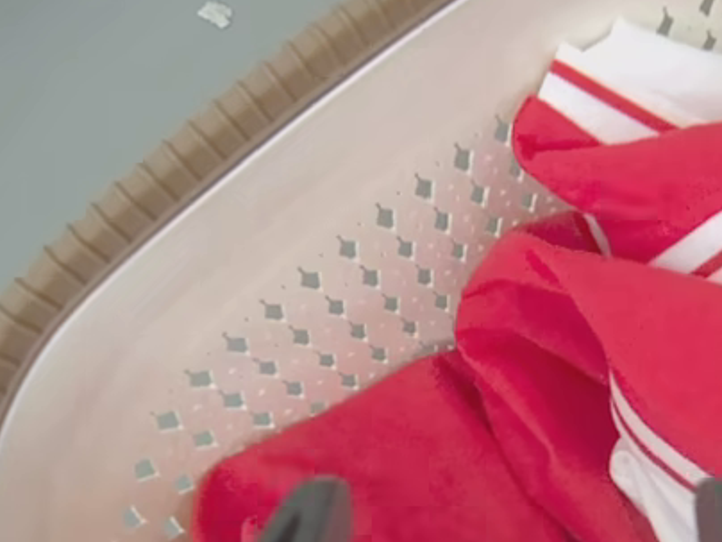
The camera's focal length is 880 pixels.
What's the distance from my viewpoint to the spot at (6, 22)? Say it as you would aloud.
forty-four centimetres

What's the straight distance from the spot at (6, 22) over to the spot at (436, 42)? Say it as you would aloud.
thirty centimetres

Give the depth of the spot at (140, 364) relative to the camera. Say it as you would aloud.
twenty-one centimetres

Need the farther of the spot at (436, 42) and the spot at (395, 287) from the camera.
the spot at (395, 287)

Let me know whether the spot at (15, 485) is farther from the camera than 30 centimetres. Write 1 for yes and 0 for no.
0

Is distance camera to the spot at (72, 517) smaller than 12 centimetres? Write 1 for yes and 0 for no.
0

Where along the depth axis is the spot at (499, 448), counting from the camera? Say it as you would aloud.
twenty-two centimetres

